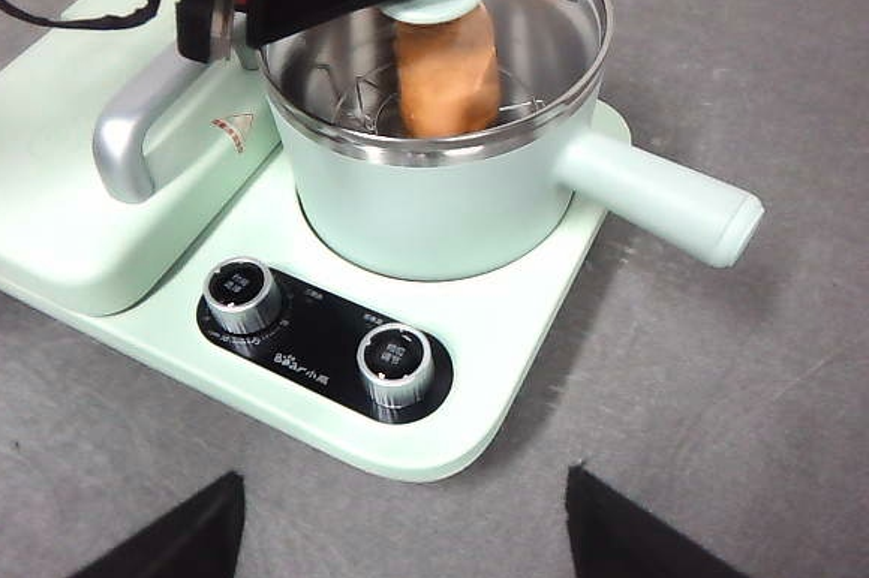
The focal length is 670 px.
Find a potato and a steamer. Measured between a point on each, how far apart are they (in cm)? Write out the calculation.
Potato: pixel (445, 66), depth ≈ 29.8 cm
Steamer: pixel (433, 198), depth ≈ 28.8 cm
Offset across the image ≈ 6.0 cm
Depth offset = 29.8 - 28.8 = 1.0 cm
Total distance = √(offset across the image² + depth offset²) = √(6.0² + 1.0²) = 6.1 cm
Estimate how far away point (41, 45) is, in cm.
42.2
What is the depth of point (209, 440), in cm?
36.2
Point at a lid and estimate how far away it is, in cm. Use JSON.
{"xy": [547, 33], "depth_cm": 33.8}
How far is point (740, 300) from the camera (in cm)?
38.6
